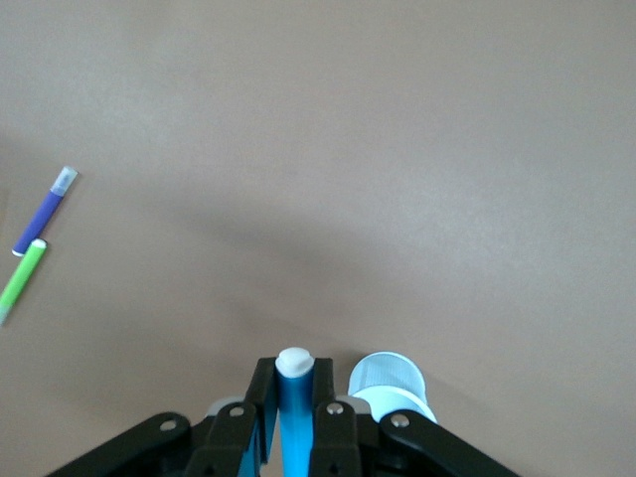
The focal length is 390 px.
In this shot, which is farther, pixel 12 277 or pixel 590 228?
pixel 12 277

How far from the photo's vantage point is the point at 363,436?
0.110m

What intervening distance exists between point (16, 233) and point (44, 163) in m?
0.098

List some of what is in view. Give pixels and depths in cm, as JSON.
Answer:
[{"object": "blue cup", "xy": [392, 383], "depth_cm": 34.3}, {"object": "blue marker", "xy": [294, 412], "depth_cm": 14.8}]

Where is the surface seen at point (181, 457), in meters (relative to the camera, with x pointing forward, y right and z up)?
(0.106, -0.039, -0.060)

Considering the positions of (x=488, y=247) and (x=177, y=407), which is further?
(x=177, y=407)

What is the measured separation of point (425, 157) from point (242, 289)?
25.1 cm

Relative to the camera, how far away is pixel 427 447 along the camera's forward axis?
0.097 meters

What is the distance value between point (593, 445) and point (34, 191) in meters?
0.705

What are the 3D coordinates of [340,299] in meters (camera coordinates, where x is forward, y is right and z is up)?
(0.427, 0.022, -0.066)

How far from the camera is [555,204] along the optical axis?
1.279 feet

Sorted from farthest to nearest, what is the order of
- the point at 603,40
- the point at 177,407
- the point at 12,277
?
1. the point at 12,277
2. the point at 177,407
3. the point at 603,40

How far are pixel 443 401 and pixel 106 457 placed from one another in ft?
1.270

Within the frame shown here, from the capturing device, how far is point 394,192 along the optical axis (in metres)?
0.415

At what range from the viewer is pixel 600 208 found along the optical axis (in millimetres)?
383

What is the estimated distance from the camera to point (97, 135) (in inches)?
18.45

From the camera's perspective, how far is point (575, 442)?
393 millimetres

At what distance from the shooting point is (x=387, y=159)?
0.415 m
